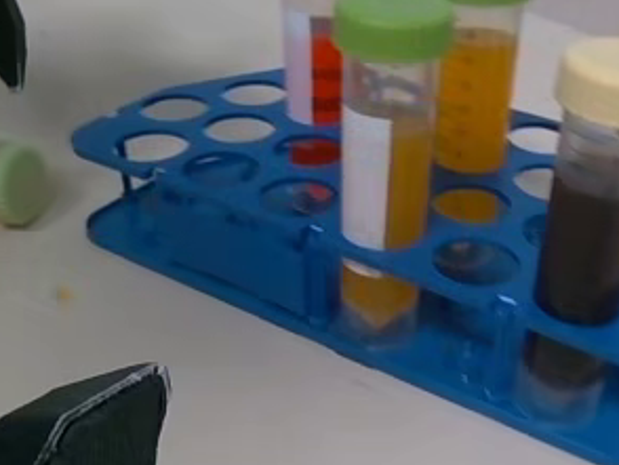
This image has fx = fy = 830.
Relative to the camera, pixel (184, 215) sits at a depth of 31 cm.
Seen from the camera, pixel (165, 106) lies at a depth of 39 cm.
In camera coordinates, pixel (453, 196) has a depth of 31 cm.
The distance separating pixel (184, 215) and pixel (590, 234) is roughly 15 cm.
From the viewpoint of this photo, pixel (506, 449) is 25 cm away.
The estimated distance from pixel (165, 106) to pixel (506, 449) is 22 cm.
